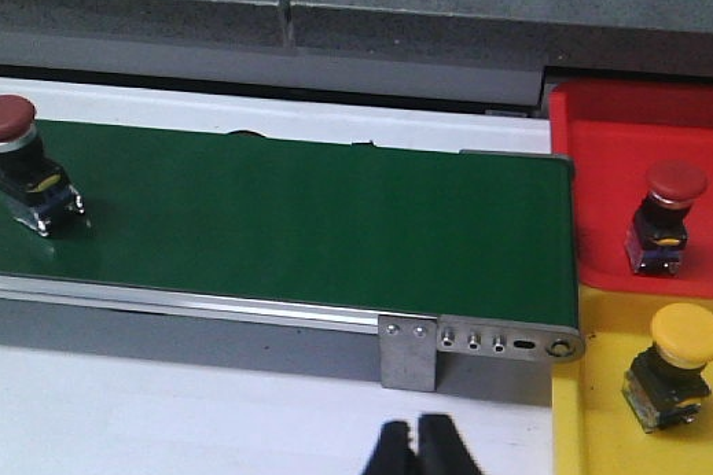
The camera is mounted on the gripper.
Compute the left/right, up/down and forward/back components of the move to the red button seen at (4,117), in the hand frame. Answer in a sentence. Answer: For the jaws to reach the red button seen at (4,117), they need to travel 21.8 cm left, 2.8 cm up and 26.7 cm forward.
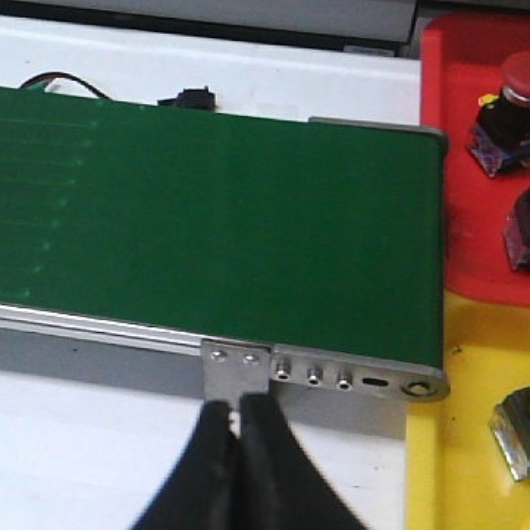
Compute the left/right, up/down and forward/back components of the move to the yellow tray seen at (463,495), in the hand frame. Answer in a sentence. Answer: For the jaws to reach the yellow tray seen at (463,495), they need to travel 10.8 cm right, 16.1 cm down and 19.4 cm forward.
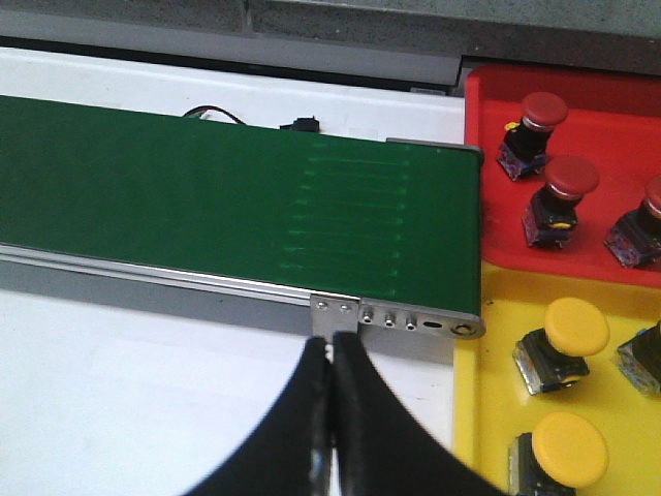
Compute the left/right, up/down and forward/back components of the move to the yellow button seen at (570,450), in the hand frame. Answer in a sentence. Answer: For the jaws to reach the yellow button seen at (570,450), they need to travel 12.2 cm right, 12.5 cm down and 11.2 cm forward.
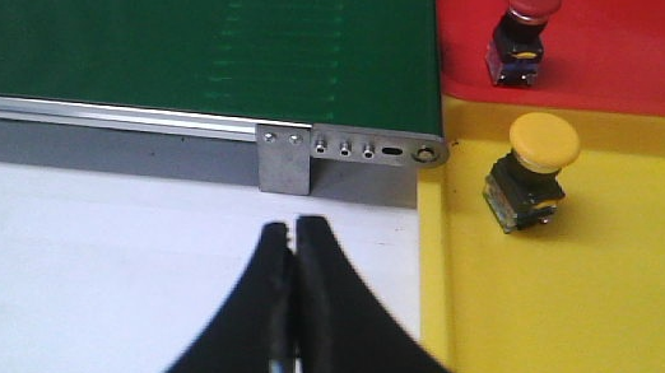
Compute the left/right, up/down and forward/back components of the move to the yellow tray seen at (568,316), in the hand frame. Answer in a sentence. Answer: For the jaws to reach the yellow tray seen at (568,316), they need to travel 15.4 cm right, 17.1 cm down and 19.5 cm forward.
